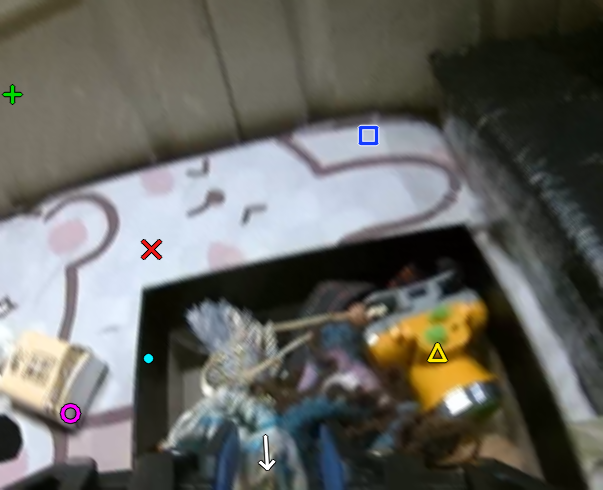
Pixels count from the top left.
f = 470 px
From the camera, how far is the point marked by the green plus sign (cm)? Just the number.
36.4

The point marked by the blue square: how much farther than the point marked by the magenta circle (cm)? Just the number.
16.3

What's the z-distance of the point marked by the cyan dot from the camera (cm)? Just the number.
23.4

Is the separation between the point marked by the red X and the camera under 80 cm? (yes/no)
Yes

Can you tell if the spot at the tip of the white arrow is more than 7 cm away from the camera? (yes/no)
Yes

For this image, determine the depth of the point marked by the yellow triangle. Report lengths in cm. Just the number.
20.4

